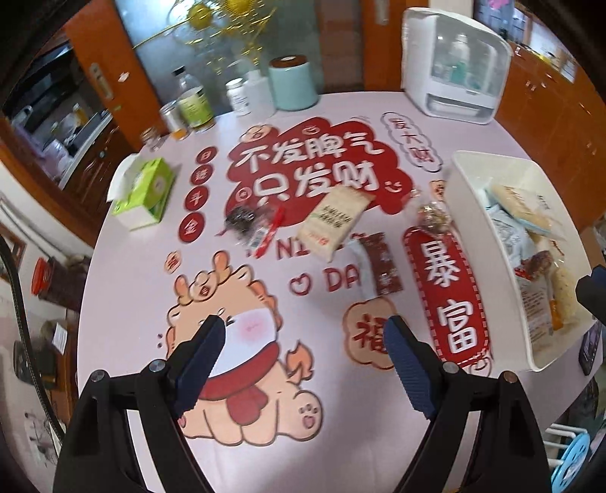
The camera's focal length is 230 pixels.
Question: How wide is the beige rectangular cracker packet at (335,222), for grasping purposes?
Answer: 61 mm

Question: Depth-wise, the pink round bench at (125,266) or the dark red-brown snack bar packet at (383,264): which comes first?
Answer: The dark red-brown snack bar packet

Question: Measure the red strip at (270,231) to the beige rectangular cracker packet at (335,222), straight line.
Answer: 97 mm

